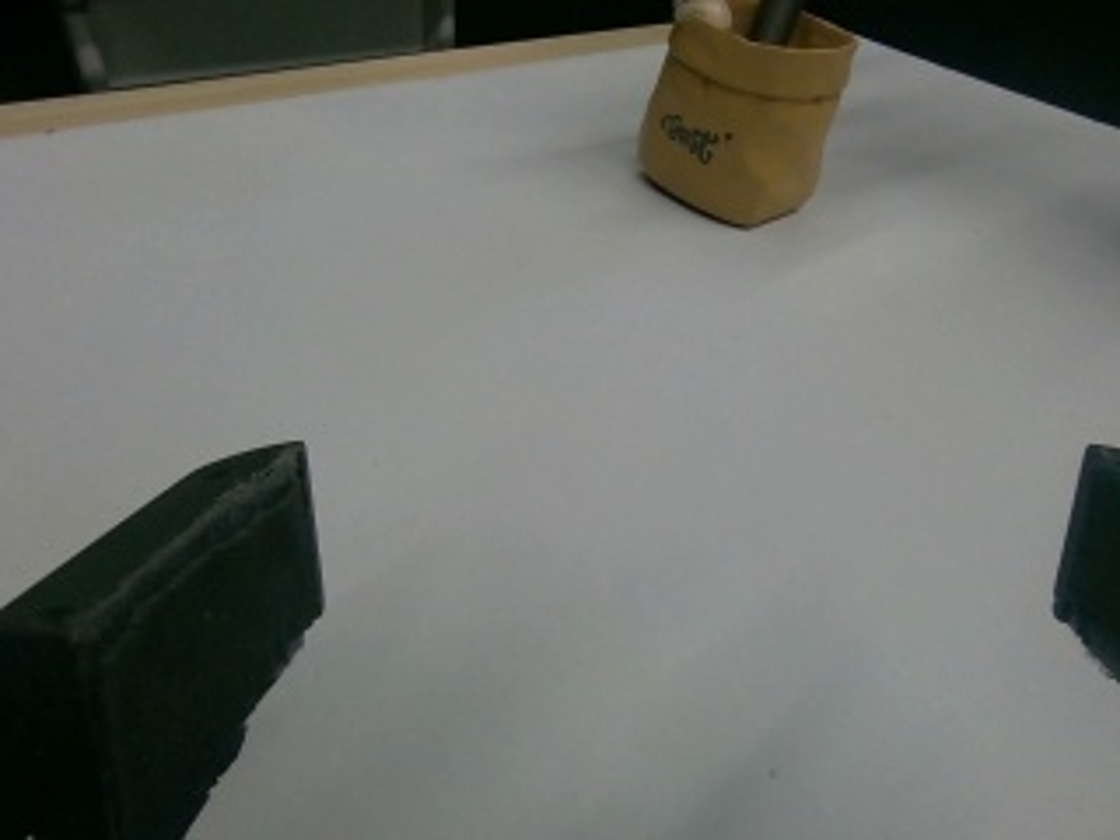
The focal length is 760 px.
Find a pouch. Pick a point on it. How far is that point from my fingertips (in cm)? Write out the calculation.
Where the fingertips would meet: pixel (684, 470), depth ≈ 11.4 cm
Pouch: pixel (750, 117), depth ≈ 30.9 cm
Forward = object depth - fingertip depth = 30.9 - 11.4 = 19.5 cm
Right of the fingertips ≈ 4.4 cm
Down from the fingertips ≈ -13.1 cm
Straight-line distance = √(forward² + right² + down²) = √(19.5² + 4.4² + (-13.1)²) = 23.9 cm
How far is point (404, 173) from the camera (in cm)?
33.9
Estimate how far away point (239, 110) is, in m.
0.364
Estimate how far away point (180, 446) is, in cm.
20.3
